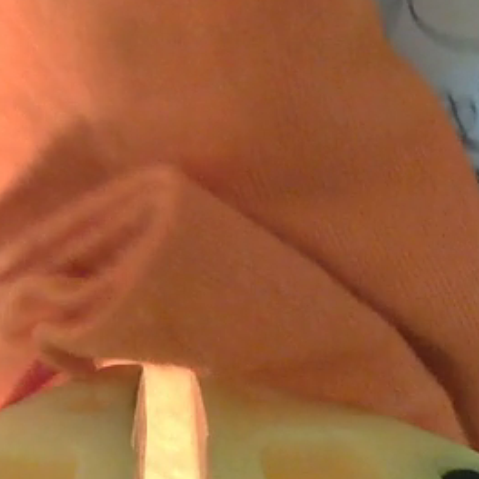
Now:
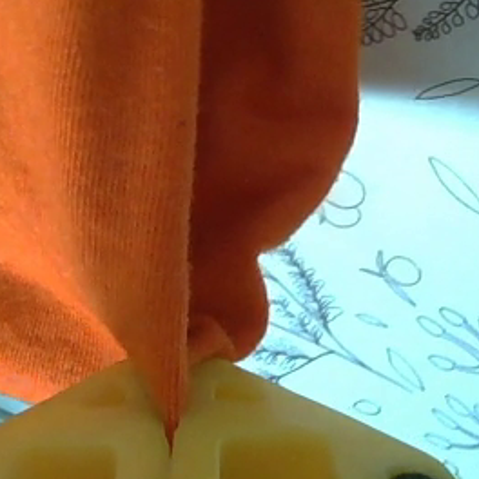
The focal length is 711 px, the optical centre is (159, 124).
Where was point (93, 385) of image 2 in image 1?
on the gripper
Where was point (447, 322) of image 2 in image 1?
out of view
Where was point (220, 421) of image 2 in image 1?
on the gripper
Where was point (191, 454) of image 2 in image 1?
on the gripper
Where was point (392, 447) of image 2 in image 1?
on the gripper
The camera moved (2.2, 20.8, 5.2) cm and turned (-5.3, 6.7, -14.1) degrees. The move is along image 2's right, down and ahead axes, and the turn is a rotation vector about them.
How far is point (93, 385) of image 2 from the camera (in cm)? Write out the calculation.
In image 1: it moves with the camera, so can't triangulate
Depth ≈ 8.2 cm
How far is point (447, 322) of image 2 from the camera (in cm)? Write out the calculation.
In image 1: out of view, so can't triangulate
Depth ≈ 13.7 cm
